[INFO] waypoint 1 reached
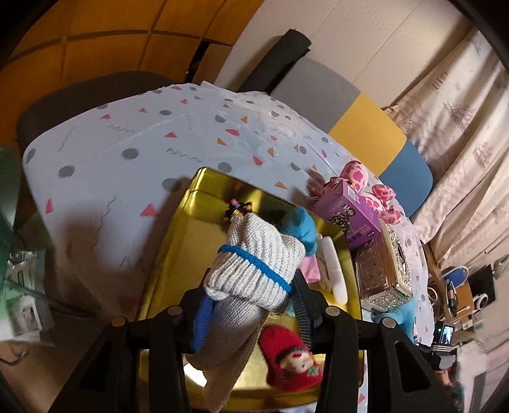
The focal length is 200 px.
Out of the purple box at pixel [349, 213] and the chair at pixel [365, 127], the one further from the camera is the chair.
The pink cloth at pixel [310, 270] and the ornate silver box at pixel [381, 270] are 6.8 in apart.
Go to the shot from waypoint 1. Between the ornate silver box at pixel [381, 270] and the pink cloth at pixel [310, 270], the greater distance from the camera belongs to the ornate silver box.
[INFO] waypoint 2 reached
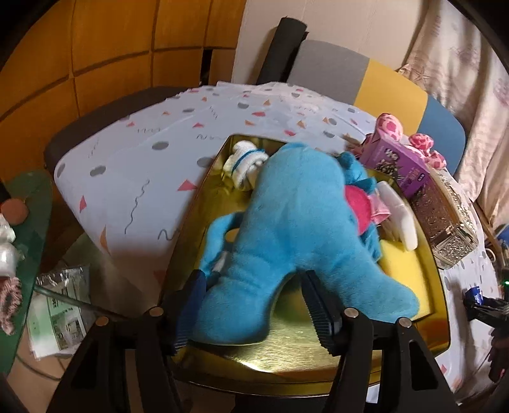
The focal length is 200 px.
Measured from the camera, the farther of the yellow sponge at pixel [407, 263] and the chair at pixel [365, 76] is the chair.
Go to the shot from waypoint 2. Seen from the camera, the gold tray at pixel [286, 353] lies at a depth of 5.4 in.
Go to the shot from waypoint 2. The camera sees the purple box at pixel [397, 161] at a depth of 9.8 in.
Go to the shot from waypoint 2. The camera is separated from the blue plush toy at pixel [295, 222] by 4.8 in.
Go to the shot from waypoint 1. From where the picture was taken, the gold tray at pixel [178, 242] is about 9.3 in away.
